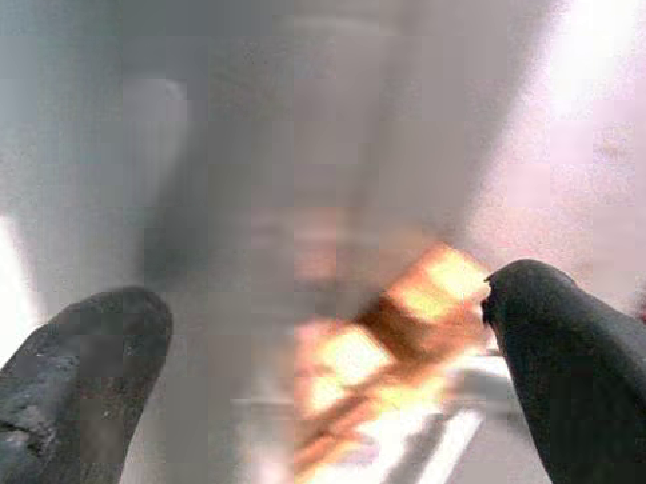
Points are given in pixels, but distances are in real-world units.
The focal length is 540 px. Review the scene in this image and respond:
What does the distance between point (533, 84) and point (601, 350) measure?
0.880m

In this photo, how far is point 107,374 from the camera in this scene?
0.244ft

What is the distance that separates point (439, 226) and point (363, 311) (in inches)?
7.65

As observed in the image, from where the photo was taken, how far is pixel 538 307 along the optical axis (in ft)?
0.288

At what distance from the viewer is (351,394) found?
815 millimetres

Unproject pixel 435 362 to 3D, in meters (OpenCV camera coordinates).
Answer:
(0.213, 0.229, 1.027)

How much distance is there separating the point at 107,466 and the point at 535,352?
0.224 ft

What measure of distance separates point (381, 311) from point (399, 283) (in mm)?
62

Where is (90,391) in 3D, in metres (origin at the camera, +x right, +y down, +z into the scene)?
(-0.031, 0.020, 0.070)

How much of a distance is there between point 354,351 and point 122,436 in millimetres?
782

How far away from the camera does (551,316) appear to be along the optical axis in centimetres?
8.4

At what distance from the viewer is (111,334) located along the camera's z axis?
76 millimetres

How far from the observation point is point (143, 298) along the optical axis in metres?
0.104

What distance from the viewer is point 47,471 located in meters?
0.059

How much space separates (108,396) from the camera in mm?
75

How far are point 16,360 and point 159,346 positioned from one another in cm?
3.8

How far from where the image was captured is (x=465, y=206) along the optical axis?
0.949m

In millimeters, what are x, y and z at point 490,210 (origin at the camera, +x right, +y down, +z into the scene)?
(307, -58, 1010)
